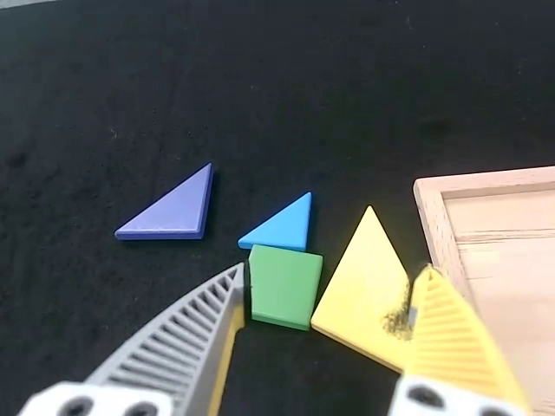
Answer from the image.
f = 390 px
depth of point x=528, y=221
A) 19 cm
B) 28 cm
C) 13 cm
A) 19 cm

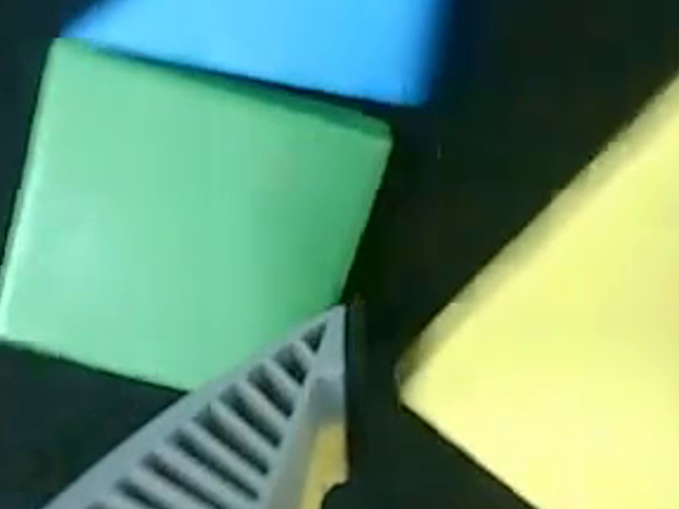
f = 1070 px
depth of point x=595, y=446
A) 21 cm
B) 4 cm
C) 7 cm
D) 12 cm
D) 12 cm

